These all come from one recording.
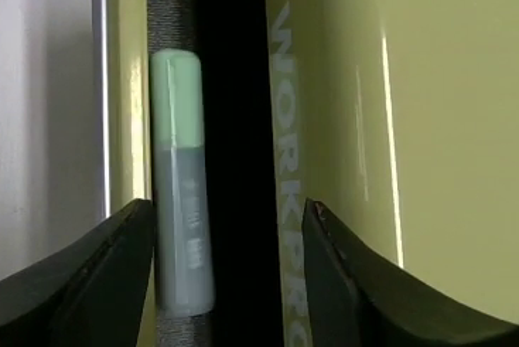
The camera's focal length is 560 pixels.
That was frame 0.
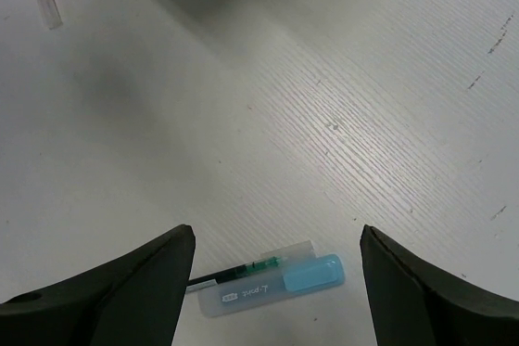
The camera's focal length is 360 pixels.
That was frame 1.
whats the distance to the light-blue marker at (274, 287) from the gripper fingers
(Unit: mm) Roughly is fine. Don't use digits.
One hundred forty-four millimetres

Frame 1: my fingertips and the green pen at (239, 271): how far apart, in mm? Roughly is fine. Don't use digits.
One hundred fifty-six millimetres

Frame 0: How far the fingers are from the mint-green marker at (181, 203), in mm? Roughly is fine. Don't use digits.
Eighty-eight millimetres

